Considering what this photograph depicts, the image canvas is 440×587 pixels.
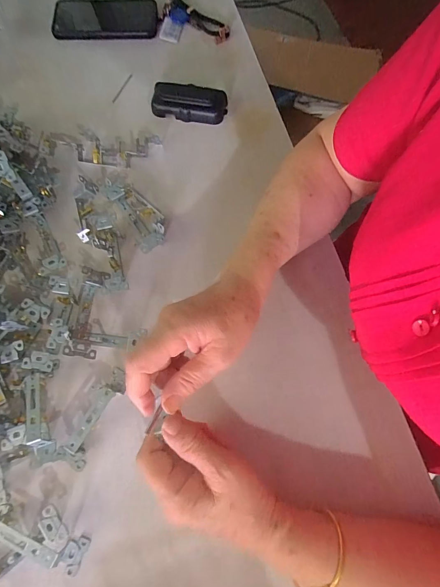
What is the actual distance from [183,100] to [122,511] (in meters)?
0.519

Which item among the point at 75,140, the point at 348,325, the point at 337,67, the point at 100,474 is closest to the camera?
the point at 100,474

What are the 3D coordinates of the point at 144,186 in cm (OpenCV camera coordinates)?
(-10.3, -14.6, 42.9)

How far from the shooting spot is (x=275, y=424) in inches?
13.35

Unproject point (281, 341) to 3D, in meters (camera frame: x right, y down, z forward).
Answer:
(0.074, 0.058, 0.372)

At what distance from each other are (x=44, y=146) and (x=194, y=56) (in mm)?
286

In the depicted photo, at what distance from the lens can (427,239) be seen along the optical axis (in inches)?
8.42

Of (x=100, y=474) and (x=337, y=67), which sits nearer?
(x=100, y=474)

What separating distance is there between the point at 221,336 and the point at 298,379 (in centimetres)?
14.3

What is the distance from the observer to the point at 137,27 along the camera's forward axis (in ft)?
1.681

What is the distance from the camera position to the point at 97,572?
11.94 inches

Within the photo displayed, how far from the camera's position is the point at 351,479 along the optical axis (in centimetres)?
31.9

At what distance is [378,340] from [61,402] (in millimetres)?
330

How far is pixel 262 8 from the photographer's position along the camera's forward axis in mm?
2010

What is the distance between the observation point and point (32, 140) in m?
0.458

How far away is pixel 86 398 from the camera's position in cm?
34.7

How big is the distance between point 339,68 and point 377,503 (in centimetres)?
140.8

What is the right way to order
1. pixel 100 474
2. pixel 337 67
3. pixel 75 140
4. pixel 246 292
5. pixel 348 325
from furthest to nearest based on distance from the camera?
pixel 337 67, pixel 75 140, pixel 348 325, pixel 100 474, pixel 246 292

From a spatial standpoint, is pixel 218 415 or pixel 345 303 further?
pixel 345 303

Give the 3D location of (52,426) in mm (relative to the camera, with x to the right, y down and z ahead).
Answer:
(-181, 143, 341)

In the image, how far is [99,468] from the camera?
0.331m

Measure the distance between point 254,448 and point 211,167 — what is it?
0.372m
